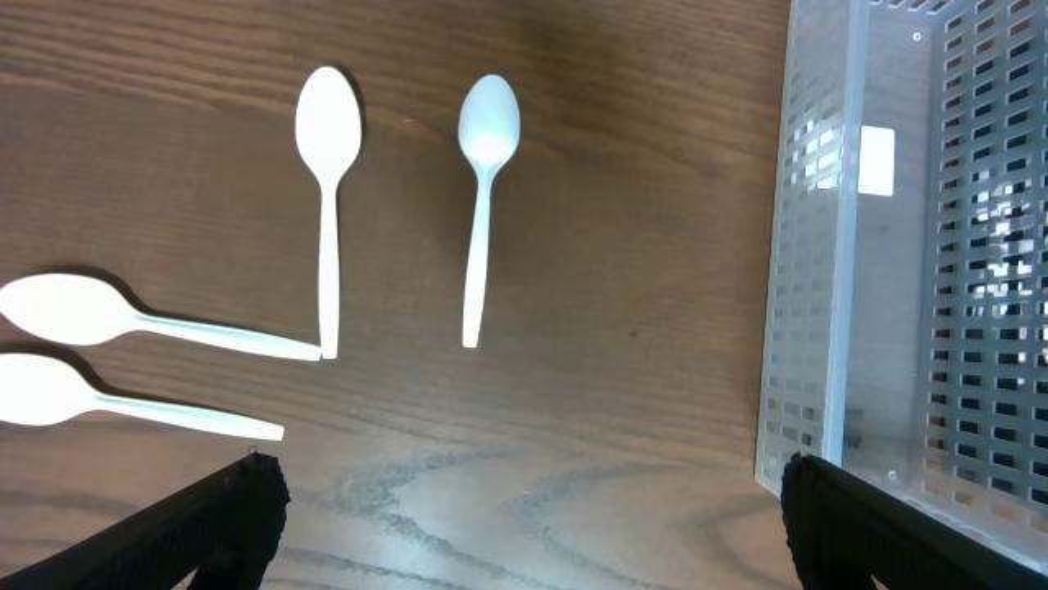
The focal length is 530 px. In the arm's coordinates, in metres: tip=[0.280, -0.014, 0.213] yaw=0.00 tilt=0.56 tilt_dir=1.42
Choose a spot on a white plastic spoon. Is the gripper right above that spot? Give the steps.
White plastic spoon: pixel (45, 392)
Where the gripper would land: (490, 387)
Offset right in the image ≈ -0.246 m
Offset up in the image ≈ -0.005 m
Image right, in the arm's axes = (cos(yaw), sin(yaw)) = (cos(0.00), sin(0.00)) = (1.000, 0.000)
Image up, in the arm's axes = (-sin(yaw), cos(yaw)) = (0.000, 1.000)
Move = offset right × image right + offset up × image up = -0.246 × (1.000, 0.000) + (-0.005) × (0.000, 1.000) = (-0.246, -0.005) m
New position = tip + move = (0.280, -0.014) + (-0.246, -0.005) = (0.034, -0.019) m
Length of the move = √((-0.246)² + (-0.005)²) = 0.246 m
Lined up (within 0.02 m)? 0.246 ≥ 0.02, so no
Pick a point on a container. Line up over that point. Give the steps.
Container: pixel (904, 377)
Where the gripper would land: (490, 387)
Offset right in the image ≈ 0.265 m
Offset up in the image ≈ 0.006 m
Image right, in the arm's axes = (cos(yaw), sin(yaw)) = (cos(0.00), sin(0.00)) = (1.000, 0.000)
Image up, in the arm's axes = (-sin(yaw), cos(yaw)) = (0.000, 1.000)
Move = offset right × image right + offset up × image up = 0.265 × (1.000, 0.000) + 0.006 × (0.000, 1.000) = (0.265, 0.006) m
New position = tip + move = (0.280, -0.014) + (0.265, 0.006) = (0.545, -0.008) m
Length of the move = √(0.265² + 0.006²) = 0.265 m
Already lined up (within 0.02 m)? 0.265 ≥ 0.02, so no
